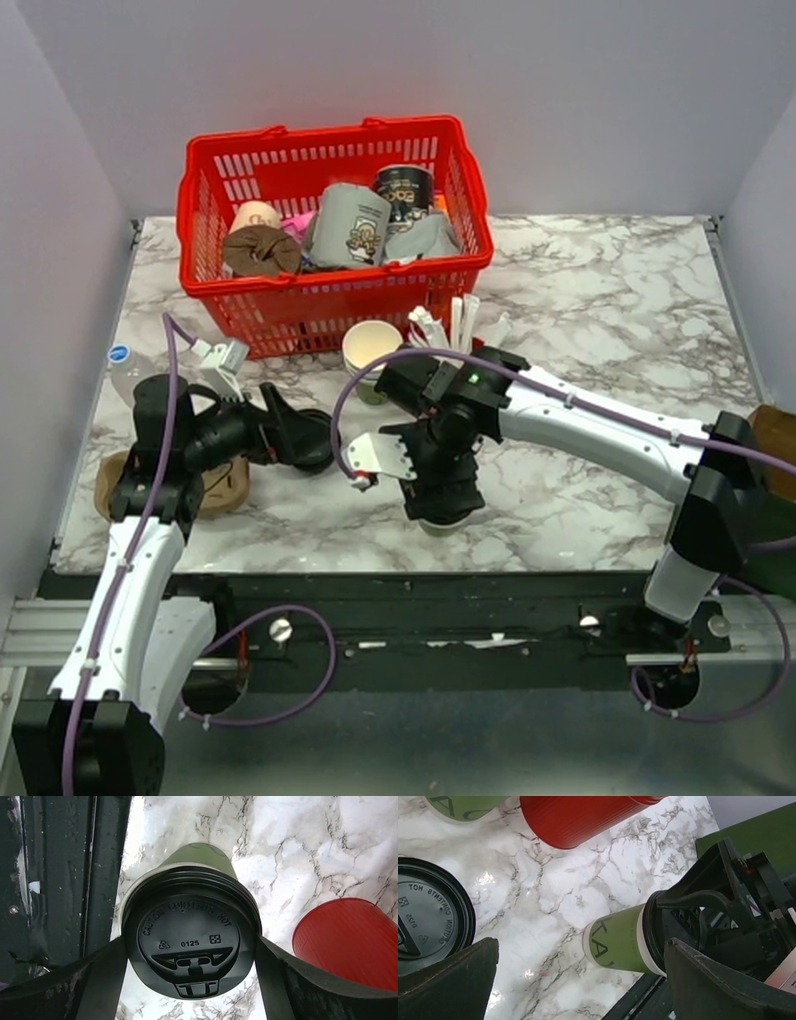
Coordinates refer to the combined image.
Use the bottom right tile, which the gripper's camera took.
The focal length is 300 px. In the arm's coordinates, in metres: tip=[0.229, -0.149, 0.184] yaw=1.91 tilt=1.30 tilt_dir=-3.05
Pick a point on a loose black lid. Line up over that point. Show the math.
Loose black lid: at (404, 919)
Where the gripper would land: (460, 973)
Offset right in the picture ≈ -0.058 m
Offset up in the picture ≈ 0.031 m
Picture right, in the arm's axes = (cos(yaw), sin(yaw)) = (cos(1.91), sin(1.91)) = (-0.333, 0.943)
Picture up, in the arm's axes = (-sin(yaw), cos(yaw)) = (-0.943, -0.333)
Move = offset right × picture right + offset up × picture up = -0.058 × (-0.333, 0.943) + 0.031 × (-0.943, -0.333) = (-0.010, -0.065) m
Target = tip + move = (0.229, -0.149) + (-0.010, -0.065) = (0.219, -0.214) m
Distance to move = √((-0.010)² + (-0.065)²) = 0.066 m
Already lined up (within 0.02 m)? 0.066 ≥ 0.02, so no
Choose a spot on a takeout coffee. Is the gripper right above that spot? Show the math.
Takeout coffee: at (617, 943)
Where the gripper would land: (460, 973)
Offset right in the picture ≈ 0.136 m
Offset up in the picture ≈ 0.036 m
Picture right, in the arm's axes = (cos(yaw), sin(yaw)) = (cos(1.91), sin(1.91)) = (-0.333, 0.943)
Picture up, in the arm's axes = (-sin(yaw), cos(yaw)) = (-0.943, -0.333)
Move = offset right × picture right + offset up × picture up = 0.136 × (-0.333, 0.943) + 0.036 × (-0.943, -0.333) = (-0.079, 0.116) m
Target = tip + move = (0.229, -0.149) + (-0.079, 0.116) = (0.150, -0.033) m
Distance to move = √((-0.079)² + 0.116²) = 0.140 m
Lined up (within 0.02 m)? 0.140 ≥ 0.02, so no
